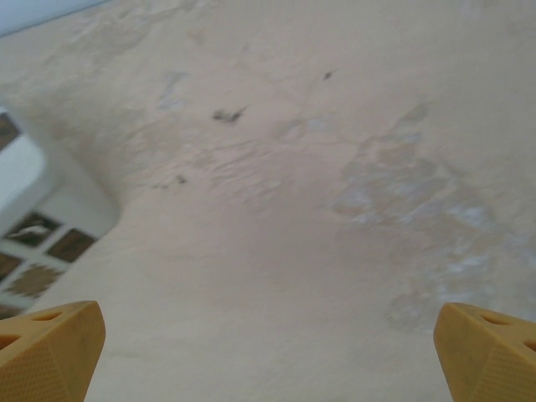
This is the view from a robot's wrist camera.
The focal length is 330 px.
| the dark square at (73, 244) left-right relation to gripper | left |
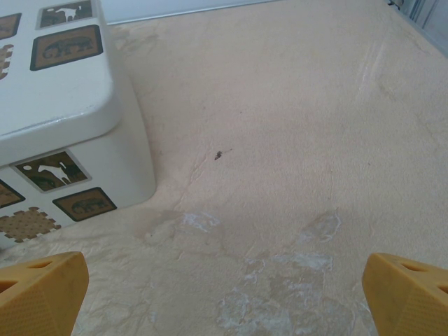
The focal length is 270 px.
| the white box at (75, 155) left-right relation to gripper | left |
